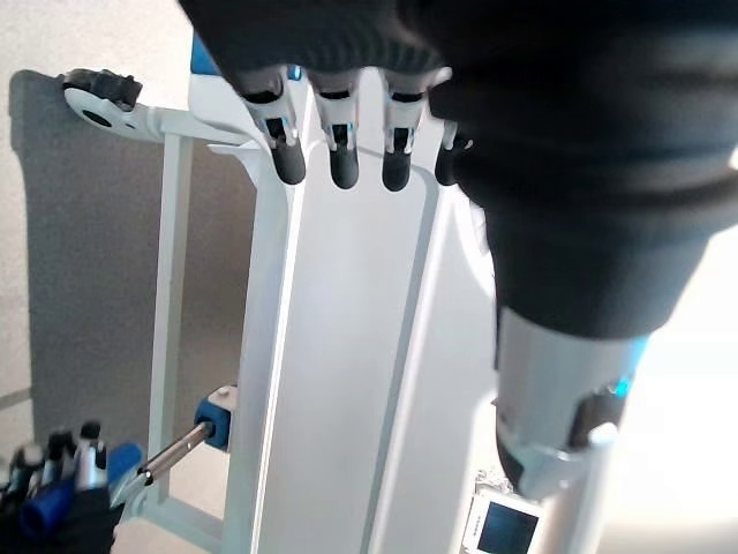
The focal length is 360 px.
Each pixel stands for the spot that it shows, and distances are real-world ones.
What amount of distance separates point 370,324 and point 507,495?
169 mm

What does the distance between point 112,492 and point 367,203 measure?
1.118 feet

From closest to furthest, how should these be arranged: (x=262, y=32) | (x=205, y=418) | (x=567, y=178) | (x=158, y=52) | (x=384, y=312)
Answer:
1. (x=567, y=178)
2. (x=262, y=32)
3. (x=384, y=312)
4. (x=205, y=418)
5. (x=158, y=52)

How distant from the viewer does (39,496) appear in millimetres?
284

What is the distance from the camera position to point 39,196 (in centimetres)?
49.6

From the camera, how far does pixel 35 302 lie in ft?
1.711

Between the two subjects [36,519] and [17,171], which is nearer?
[36,519]

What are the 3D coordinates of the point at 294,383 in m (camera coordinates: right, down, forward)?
(-0.071, 0.076, 0.321)

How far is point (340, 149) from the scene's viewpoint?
0.516 feet

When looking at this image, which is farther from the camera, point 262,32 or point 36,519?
point 36,519

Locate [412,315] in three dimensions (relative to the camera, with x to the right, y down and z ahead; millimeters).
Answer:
(28, 13, 268)

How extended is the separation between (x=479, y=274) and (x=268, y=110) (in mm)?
175

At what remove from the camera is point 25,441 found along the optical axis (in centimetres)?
55.1

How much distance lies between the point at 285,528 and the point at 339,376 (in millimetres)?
173

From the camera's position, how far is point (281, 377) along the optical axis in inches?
13.02

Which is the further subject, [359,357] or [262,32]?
[359,357]

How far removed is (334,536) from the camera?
321 mm

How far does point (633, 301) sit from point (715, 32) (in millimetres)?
30

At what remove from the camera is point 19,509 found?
0.924ft

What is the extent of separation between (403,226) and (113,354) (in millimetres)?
645

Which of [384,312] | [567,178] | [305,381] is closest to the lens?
[567,178]

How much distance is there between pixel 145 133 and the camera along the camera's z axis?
0.543 metres

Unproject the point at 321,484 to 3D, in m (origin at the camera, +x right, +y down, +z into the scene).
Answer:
(-0.047, 0.163, 0.319)
